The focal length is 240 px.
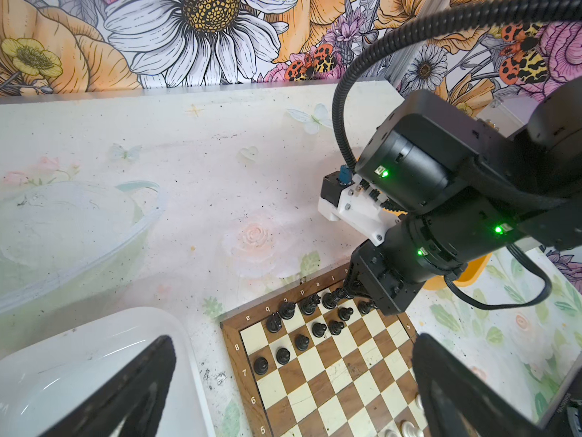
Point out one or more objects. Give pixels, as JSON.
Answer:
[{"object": "clear plastic lid", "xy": [57, 234]}]

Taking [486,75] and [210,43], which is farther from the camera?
[486,75]

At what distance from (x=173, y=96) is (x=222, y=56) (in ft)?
0.431

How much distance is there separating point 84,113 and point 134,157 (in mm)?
119

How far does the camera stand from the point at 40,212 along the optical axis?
0.318 meters

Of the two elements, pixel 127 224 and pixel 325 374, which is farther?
pixel 127 224

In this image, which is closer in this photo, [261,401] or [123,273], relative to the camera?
[261,401]

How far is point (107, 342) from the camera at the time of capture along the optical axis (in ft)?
0.822

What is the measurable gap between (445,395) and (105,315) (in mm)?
330

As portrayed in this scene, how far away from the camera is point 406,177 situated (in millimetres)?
169

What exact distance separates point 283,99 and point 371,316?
0.456 metres

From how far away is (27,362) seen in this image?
0.679 feet

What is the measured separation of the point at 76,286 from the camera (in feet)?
0.948

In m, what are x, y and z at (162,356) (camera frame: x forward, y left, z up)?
(0.090, 0.046, -0.046)

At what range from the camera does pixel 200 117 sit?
466mm

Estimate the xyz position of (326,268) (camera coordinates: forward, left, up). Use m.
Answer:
(0.375, -0.055, -0.070)

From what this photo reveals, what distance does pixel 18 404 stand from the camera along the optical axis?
22.7 cm

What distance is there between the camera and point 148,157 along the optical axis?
395 millimetres
